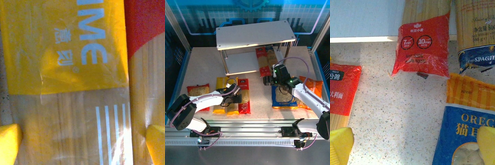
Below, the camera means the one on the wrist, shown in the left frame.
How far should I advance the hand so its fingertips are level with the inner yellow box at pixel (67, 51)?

~1.2 centimetres

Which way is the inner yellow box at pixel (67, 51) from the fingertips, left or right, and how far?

Left by 1.0 centimetres

